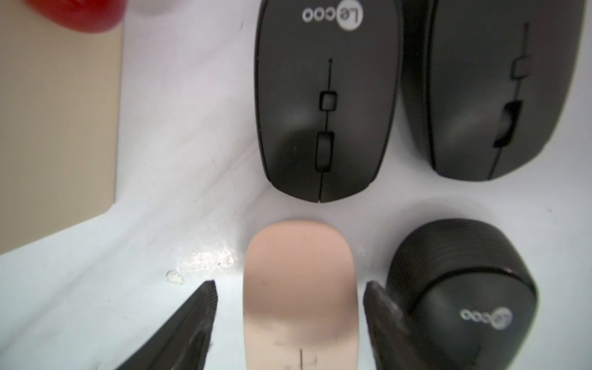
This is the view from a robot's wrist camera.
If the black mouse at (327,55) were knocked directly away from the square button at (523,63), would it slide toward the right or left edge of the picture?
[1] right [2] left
2
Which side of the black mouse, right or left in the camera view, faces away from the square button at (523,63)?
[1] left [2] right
1
